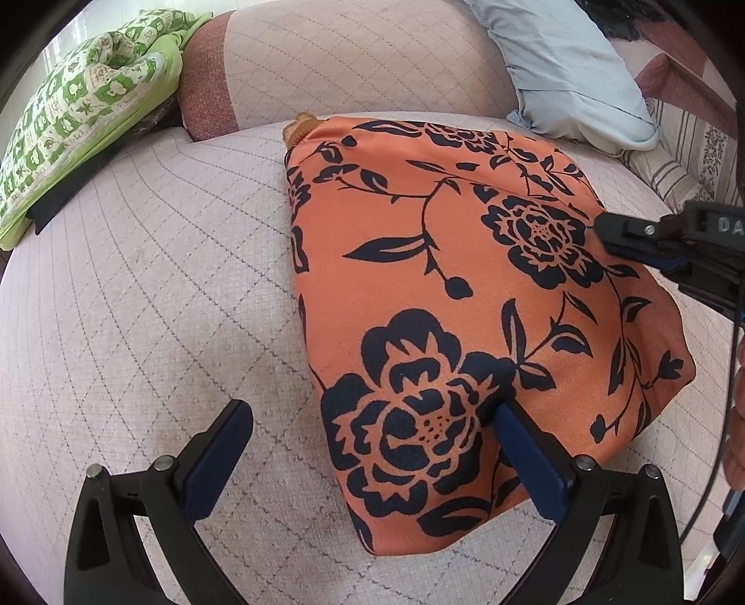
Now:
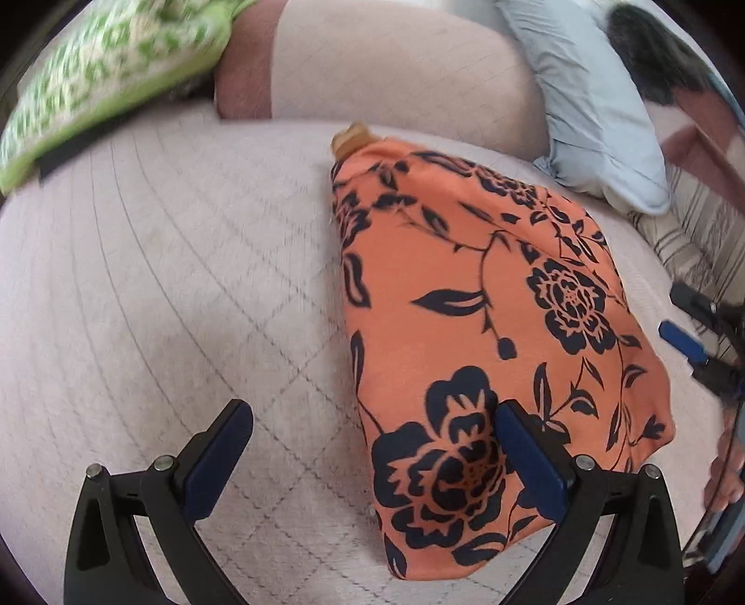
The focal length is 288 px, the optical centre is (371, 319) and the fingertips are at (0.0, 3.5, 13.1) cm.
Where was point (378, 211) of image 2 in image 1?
[318, 183]
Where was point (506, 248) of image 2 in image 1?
[455, 191]
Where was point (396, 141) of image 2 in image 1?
[340, 119]
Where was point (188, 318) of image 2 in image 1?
[170, 319]
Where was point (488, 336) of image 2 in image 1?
[433, 277]
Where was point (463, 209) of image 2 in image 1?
[408, 165]
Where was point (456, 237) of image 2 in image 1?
[394, 189]
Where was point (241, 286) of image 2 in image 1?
[213, 282]
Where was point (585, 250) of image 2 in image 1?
[558, 185]
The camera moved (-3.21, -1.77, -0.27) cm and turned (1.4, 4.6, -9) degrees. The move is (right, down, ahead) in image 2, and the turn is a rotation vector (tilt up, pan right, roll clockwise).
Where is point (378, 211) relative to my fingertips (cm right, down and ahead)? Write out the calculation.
Same point in image 1: (318, 183)
Lens distortion: small
Without the rotation = (318, 183) rotated by (-1.4, -4.6, 9) degrees = (316, 181)
Parallax in x = 316 - 378 = -62 px
Pixels from centre = 316 - 371 = -55 px
Depth = (focal length * move right - pixels from centre * move ahead) / parallax = (288 * (-3.21) - (-55) * (-0.27)) / (-62) = (-924.48 - 14.85) / (-62) = -939.33 / (-62) = 15.2 cm
Right of the camera ~ 0.4 cm
Down from the camera ~ -6.0 cm
Offset = (right, down, depth) - fingertips = (0.4, -6.0, 15.2) - (0.0, 3.5, 13.1) = (0.4, -9.5, 2.1) cm
Would the fingertips close on that exact spot? no
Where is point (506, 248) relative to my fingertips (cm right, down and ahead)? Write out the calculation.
Same point in image 1: (455, 191)
Lens distortion: too large to triangulate
Depth ~ 14.4 cm
Right of the camera ~ 7.5 cm
Down from the camera ~ -4.0 cm
Offset = (right, down, depth) - fingertips = (7.5, -4.0, 14.4) - (0.0, 3.5, 13.1) = (7.5, -7.5, 1.3) cm
Would the fingertips close on that exact spot? no
